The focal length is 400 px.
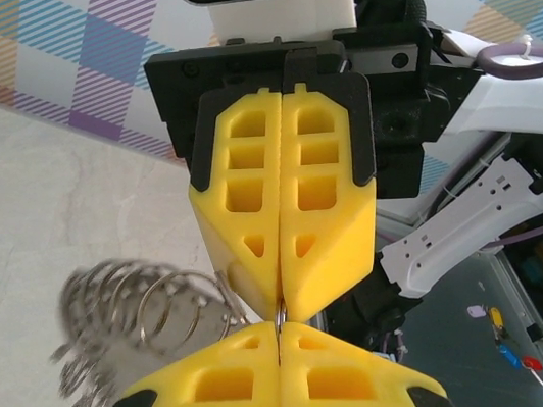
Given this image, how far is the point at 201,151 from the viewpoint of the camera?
113 millimetres

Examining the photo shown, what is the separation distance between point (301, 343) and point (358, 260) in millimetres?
33

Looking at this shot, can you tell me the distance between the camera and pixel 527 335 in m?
0.808

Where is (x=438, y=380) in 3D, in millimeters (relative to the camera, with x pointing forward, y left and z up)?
(619, -259, -275)

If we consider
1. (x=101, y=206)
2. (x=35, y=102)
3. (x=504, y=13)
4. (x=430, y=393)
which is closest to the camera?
(x=430, y=393)

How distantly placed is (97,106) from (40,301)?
370mm

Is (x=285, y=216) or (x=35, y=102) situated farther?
(x=35, y=102)

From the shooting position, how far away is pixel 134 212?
1.904 ft

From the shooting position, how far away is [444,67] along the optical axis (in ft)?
0.735

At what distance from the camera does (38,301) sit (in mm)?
441

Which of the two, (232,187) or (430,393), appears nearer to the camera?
(430,393)

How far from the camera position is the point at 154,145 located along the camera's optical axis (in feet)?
2.447

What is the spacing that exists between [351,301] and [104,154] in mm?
436

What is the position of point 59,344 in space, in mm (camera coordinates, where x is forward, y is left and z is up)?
(422, 221, -147)

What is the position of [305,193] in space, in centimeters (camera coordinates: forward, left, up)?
(10.6, -0.9, 0.3)

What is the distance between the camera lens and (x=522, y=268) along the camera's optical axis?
8.834 ft

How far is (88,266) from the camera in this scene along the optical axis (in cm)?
49.4

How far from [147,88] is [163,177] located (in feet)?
0.509

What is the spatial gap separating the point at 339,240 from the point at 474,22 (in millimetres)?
666

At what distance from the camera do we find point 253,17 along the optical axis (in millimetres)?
130

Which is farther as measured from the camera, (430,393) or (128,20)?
(128,20)

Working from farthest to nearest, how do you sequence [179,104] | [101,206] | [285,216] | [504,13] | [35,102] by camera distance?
[35,102] > [504,13] > [101,206] > [179,104] > [285,216]

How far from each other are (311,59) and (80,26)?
598 millimetres
